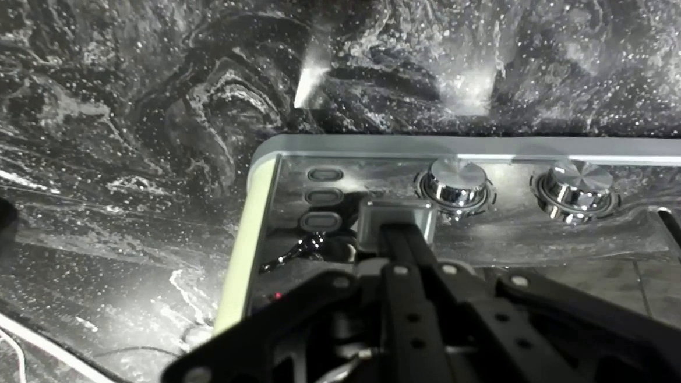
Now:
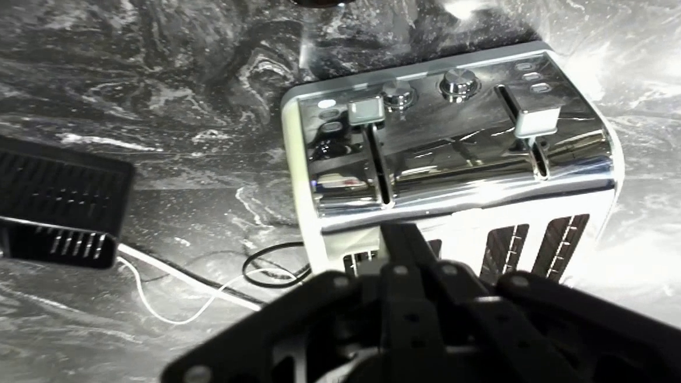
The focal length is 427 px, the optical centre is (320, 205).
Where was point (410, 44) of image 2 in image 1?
[490, 103]
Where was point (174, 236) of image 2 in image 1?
[75, 315]
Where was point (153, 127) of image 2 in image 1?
[45, 154]
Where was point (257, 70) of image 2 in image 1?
[221, 95]
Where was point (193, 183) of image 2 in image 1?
[106, 250]
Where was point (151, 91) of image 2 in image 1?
[42, 96]
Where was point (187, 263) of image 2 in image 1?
[93, 354]
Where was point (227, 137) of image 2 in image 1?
[163, 193]
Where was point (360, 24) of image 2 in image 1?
[410, 51]
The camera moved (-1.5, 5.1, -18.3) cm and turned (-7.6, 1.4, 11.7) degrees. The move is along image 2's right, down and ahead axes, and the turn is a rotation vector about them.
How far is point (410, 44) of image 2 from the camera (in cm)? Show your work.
In image 1: (490, 103)
Lens distortion: small
Corrected for the turn = (490, 103) rotated by (7.6, -1.4, -11.7) degrees = (455, 9)
Shift in x = 455 - 410 = 45 px
Pixels from centre = 455 - 320 = 135 px
Depth = (focal length * move right - pixels from centre * move ahead) / shift = (427 * (-1.5) - 135 * (-18.3)) / 45 = (-640.5 - (-2470.5)) / 45 = 1830 / 45 = 40.7 cm
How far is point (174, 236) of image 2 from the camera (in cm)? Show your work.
In image 1: (75, 315)
Lens distortion: small
Corrected for the turn = (75, 315) rotated by (7.6, -1.4, -11.7) degrees = (91, 305)
Shift in x = 91 - 174 = -83 px
Pixels from centre = 91 - 320 = -229 px
Depth = (focal length * move right - pixels from centre * move ahead) / shift = (427 * (-1.5) - (-229) * (-18.3)) / (-83) = (-640.5 - 4190.7) / (-83) = -4831.2 / (-83) = 58.2 cm
